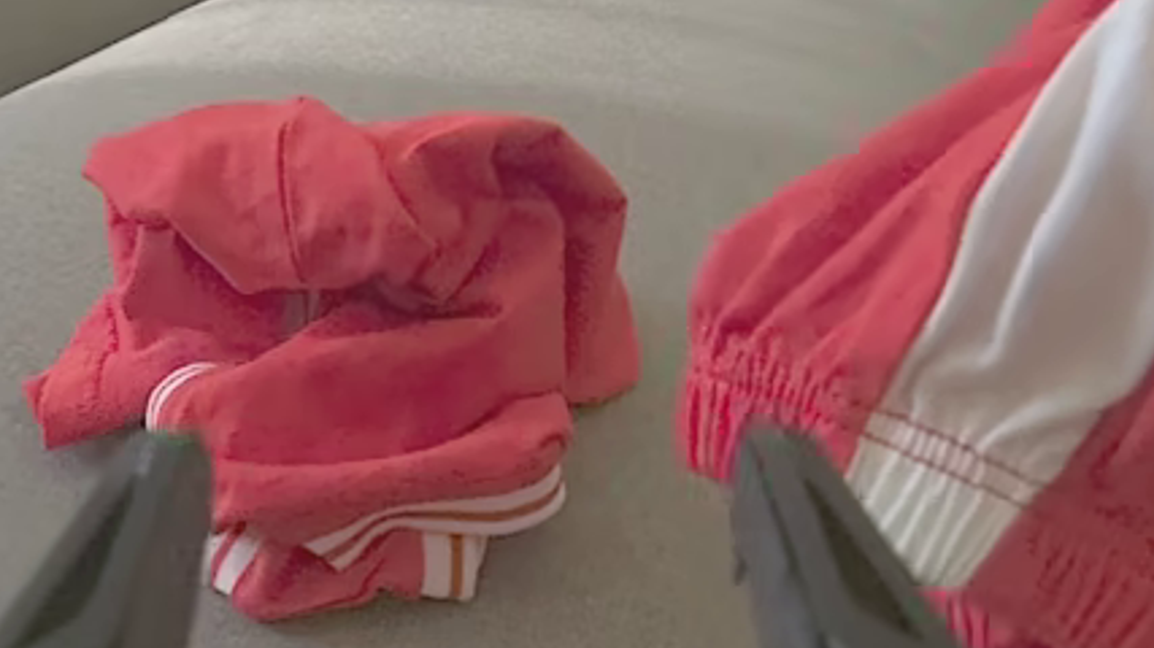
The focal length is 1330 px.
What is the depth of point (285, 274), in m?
0.361
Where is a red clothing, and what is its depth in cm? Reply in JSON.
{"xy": [363, 317], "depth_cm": 37.0}
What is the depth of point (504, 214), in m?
0.392
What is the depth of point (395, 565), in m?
0.357
